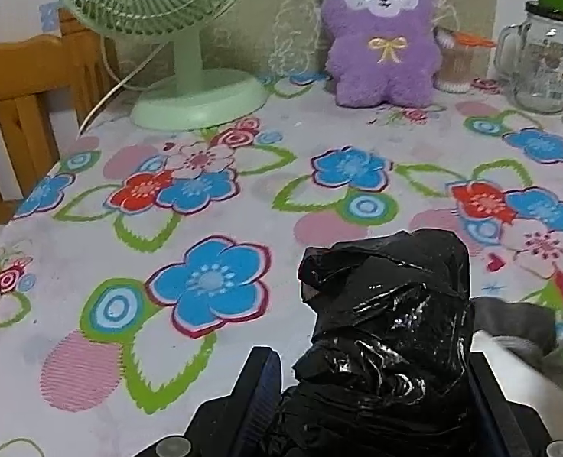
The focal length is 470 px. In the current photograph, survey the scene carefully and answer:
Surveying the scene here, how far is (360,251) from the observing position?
0.100m

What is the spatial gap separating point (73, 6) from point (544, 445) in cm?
52.2

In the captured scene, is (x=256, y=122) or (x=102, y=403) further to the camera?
(x=256, y=122)

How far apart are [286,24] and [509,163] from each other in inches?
15.02

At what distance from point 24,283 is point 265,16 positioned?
0.489 m

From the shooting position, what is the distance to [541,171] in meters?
0.412

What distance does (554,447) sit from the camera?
6.4 cm

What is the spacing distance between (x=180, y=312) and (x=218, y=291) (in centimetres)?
2.9

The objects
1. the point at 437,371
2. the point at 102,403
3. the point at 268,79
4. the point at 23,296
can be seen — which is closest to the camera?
the point at 437,371

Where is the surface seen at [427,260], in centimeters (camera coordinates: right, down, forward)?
(3.1, 0.7, 9.6)

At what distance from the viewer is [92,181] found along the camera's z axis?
1.466 feet

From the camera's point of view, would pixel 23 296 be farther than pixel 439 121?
No

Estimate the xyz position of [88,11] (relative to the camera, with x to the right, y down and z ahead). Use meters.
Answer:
(-0.209, -0.222, 0.424)

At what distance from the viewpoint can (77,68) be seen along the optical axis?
2.063ft

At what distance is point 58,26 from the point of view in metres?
0.613

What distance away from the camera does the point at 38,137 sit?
0.707m

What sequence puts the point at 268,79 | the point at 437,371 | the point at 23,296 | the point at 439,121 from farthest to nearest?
1. the point at 268,79
2. the point at 439,121
3. the point at 23,296
4. the point at 437,371

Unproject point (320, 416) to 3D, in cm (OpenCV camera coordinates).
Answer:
(0.6, 3.5, 8.2)

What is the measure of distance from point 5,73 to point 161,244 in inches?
20.68

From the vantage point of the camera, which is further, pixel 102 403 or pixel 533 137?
pixel 533 137

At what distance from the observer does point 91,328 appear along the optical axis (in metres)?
0.288

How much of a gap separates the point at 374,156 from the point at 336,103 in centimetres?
14.2

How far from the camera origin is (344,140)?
1.575 ft
